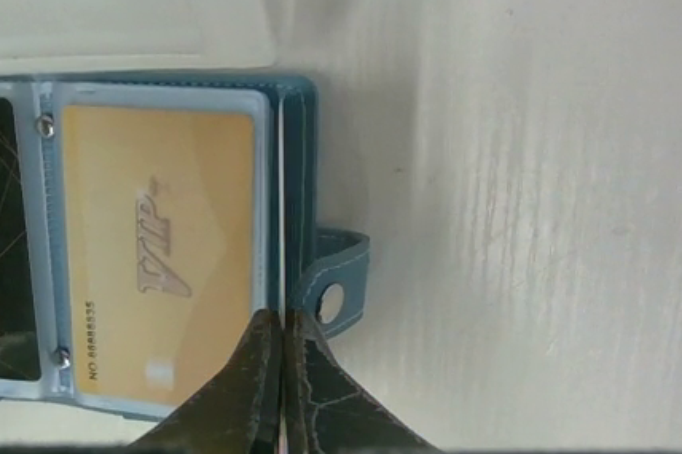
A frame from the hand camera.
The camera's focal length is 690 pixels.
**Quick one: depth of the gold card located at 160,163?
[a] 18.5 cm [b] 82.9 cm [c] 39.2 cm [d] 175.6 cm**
a

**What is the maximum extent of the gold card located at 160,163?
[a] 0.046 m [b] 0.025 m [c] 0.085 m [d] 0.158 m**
c

